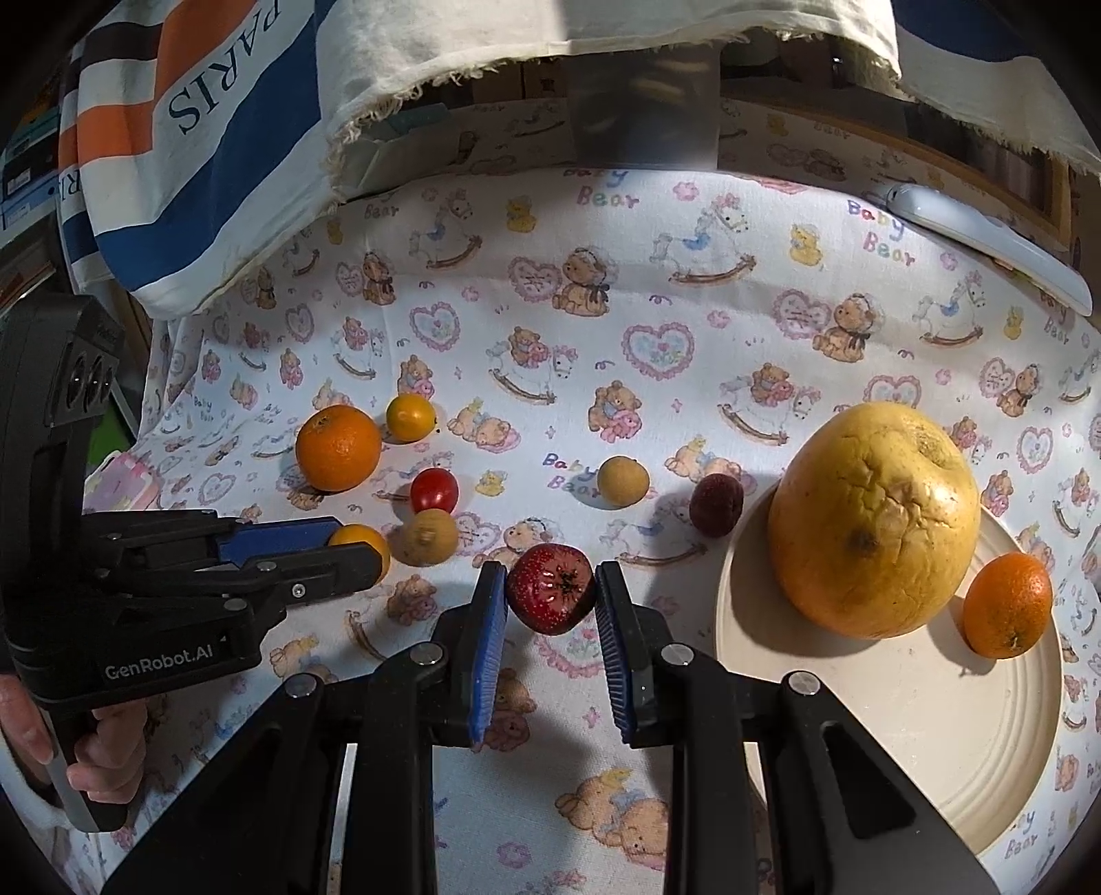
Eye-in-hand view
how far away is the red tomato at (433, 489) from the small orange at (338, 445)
2.4 inches

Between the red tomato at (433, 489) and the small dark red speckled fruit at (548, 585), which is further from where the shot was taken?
The red tomato

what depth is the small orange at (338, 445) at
7.9 inches

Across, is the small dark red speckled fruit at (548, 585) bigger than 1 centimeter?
Yep

